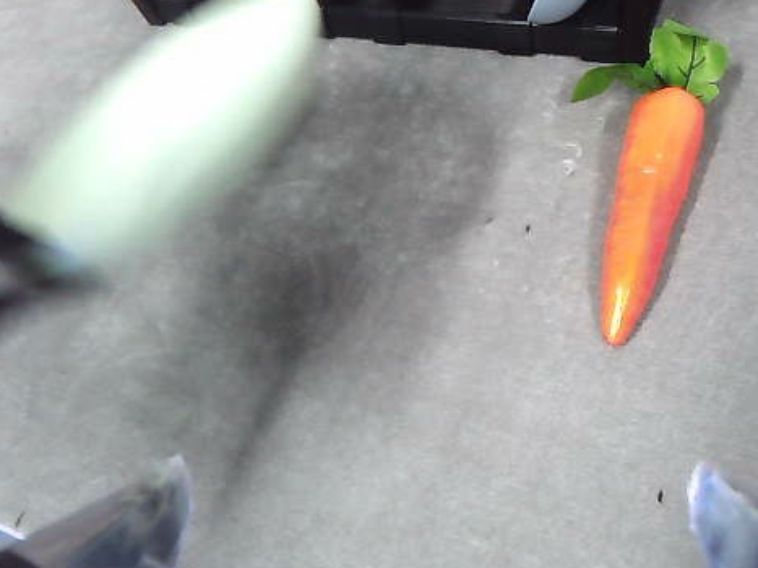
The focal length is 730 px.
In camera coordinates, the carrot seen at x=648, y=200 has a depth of 36.5 centimetres.
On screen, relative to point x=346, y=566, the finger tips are higher.
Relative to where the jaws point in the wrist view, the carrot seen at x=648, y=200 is 0.7 centimetres up.
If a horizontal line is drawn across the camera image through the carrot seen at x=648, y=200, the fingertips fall below it.
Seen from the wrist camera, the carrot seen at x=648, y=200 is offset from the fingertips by 10.1 centimetres to the right.
